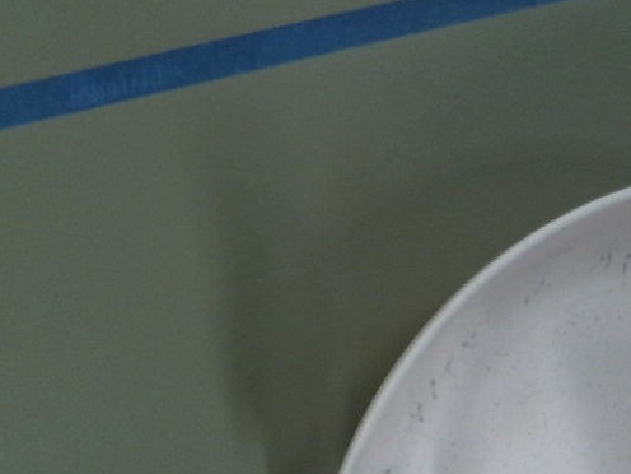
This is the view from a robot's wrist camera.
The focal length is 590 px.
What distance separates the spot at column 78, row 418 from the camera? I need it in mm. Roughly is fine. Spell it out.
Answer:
One hundred fifty-three millimetres.
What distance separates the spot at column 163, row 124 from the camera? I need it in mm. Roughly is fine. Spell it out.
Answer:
One hundred fifty-six millimetres.
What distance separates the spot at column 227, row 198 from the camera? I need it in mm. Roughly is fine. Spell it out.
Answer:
One hundred fifty-nine millimetres.
